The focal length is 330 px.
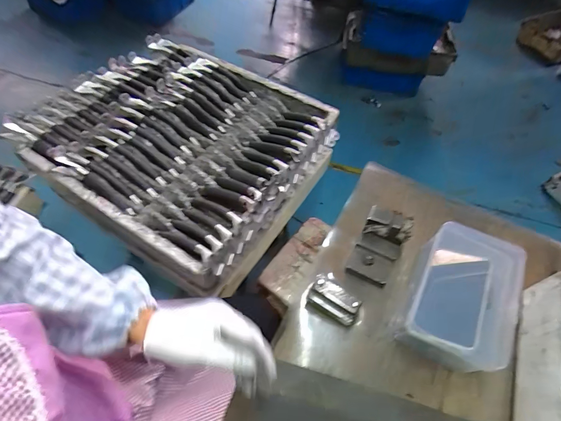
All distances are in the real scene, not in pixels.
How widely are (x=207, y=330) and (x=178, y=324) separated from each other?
0.03 metres

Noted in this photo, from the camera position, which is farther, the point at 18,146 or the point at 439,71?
the point at 439,71

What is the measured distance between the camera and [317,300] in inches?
17.94

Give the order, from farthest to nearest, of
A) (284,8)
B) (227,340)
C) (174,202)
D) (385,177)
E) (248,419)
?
(284,8) → (174,202) → (385,177) → (248,419) → (227,340)

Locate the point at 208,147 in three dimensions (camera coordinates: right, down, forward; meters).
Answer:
(-0.172, -0.149, 0.777)

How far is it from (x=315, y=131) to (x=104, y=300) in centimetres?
58.1

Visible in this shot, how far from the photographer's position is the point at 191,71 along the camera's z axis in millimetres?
879

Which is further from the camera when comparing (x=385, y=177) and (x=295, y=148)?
(x=295, y=148)

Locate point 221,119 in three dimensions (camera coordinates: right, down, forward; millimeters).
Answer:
(-153, -238, 856)

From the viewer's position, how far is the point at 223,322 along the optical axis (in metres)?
0.34

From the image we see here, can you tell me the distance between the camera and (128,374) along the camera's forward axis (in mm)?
479

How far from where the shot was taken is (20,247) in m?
0.35

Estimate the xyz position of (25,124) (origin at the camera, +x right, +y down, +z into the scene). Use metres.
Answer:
(-0.565, -0.192, 0.727)

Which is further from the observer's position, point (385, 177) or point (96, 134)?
point (96, 134)

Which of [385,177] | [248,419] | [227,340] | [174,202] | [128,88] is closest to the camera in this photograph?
[227,340]

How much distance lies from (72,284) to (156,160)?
0.45 meters

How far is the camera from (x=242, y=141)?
81.6 centimetres

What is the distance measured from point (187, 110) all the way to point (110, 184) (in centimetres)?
27.4

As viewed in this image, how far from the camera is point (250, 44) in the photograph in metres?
2.50

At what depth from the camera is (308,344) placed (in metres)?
0.46

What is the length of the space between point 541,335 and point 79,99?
1.01 metres

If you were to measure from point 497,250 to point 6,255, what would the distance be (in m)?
0.61

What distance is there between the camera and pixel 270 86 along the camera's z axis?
902 millimetres
